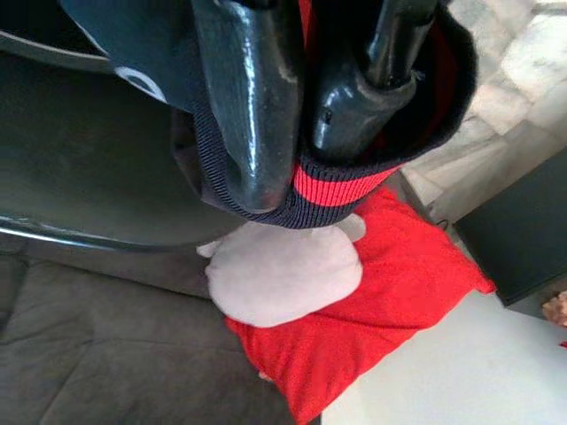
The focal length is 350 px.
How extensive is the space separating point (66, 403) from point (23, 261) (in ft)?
0.898

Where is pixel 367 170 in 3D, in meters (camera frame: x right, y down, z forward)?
(0.017, -0.010, 0.072)

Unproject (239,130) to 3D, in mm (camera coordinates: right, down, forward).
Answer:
(-8, -15, 62)

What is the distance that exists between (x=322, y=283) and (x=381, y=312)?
0.223 metres

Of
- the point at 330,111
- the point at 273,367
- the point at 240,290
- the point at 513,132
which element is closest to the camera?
the point at 330,111

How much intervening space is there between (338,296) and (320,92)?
63.6 centimetres

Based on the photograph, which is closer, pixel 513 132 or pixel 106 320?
pixel 106 320

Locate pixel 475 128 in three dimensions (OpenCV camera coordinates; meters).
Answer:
(0.677, -0.315, 1.249)

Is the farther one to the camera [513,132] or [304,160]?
[513,132]

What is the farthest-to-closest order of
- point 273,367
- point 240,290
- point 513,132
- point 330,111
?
point 513,132 → point 273,367 → point 240,290 → point 330,111

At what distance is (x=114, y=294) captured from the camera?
0.728 metres

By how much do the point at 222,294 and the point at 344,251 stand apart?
22.4 centimetres

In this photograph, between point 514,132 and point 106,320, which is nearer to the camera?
point 106,320

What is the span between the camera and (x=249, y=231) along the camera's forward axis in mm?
609

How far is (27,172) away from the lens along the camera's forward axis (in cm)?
20.7

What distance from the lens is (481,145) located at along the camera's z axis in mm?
1319

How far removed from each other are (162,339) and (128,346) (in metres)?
0.070

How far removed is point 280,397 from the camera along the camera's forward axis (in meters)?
0.900

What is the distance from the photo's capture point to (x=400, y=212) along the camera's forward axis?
2.349ft

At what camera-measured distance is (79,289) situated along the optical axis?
0.690 m

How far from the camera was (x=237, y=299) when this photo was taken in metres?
0.607

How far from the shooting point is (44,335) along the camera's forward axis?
634 mm
